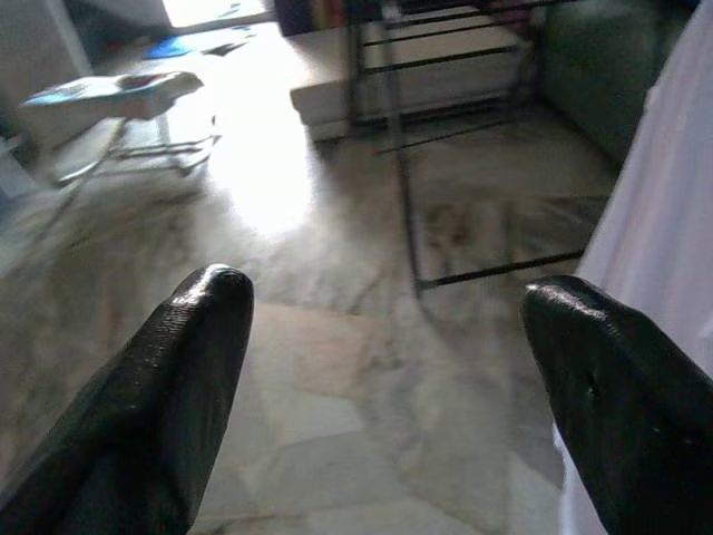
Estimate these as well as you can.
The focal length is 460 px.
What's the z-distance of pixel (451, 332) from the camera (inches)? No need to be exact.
Approx. 36 in.
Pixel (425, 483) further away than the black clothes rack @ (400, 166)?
Nope.
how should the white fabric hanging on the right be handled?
gently, without snagging or dragging it
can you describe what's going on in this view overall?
it's an indoor room with a shiny, stone-patterned floor and bright light coming in at the top. a dark metal frame stands on the floor, with white cloth hanging on the right and a low metal-legged item over on the left. two black gripper fingers reach in from the bottom corners.
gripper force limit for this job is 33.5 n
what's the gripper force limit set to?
33.5 n
